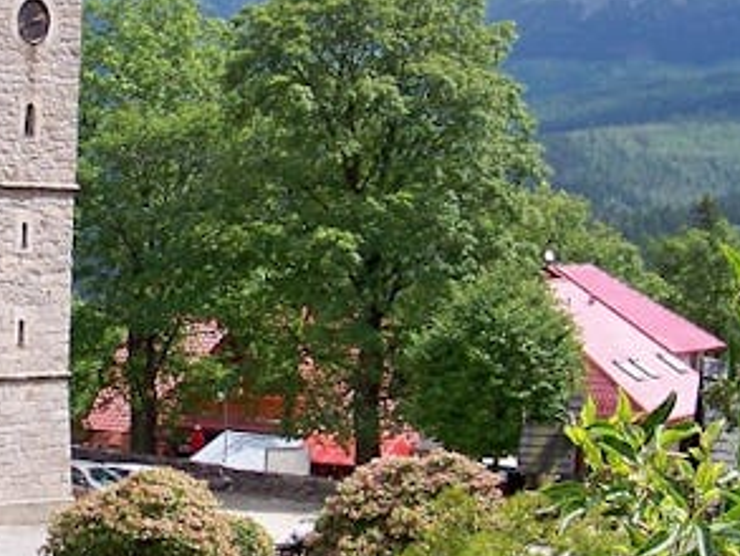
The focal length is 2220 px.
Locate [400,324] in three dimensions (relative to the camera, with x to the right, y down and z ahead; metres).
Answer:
(0.56, 0.90, 42.61)

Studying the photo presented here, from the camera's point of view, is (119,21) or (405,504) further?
(119,21)

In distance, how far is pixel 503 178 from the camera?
44336 millimetres

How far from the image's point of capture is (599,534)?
7159mm

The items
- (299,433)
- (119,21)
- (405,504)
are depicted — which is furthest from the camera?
(119,21)

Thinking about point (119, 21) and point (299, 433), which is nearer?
point (299, 433)

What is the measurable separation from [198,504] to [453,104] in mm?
15226

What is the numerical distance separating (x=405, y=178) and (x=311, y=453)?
11843 millimetres

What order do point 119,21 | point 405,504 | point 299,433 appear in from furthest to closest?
point 119,21 > point 299,433 > point 405,504

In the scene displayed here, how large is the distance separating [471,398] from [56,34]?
9.74 meters

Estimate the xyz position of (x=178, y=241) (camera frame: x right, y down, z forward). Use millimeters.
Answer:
(-3852, -737, 44327)

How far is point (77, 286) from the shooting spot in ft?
157

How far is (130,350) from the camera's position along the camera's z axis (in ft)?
157

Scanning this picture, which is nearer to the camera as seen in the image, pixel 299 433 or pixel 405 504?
pixel 405 504

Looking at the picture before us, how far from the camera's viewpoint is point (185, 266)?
44.4 meters

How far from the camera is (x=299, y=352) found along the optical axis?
144 ft

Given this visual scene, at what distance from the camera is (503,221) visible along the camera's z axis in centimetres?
4365

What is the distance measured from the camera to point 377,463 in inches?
1240

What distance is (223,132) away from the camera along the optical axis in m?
45.6

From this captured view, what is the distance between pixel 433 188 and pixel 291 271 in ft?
10.3

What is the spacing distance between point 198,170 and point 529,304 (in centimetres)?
957

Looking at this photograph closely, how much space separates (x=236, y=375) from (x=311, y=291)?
3.44 metres

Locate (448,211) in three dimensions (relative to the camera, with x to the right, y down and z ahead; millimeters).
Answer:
(1453, -1258, 42107)
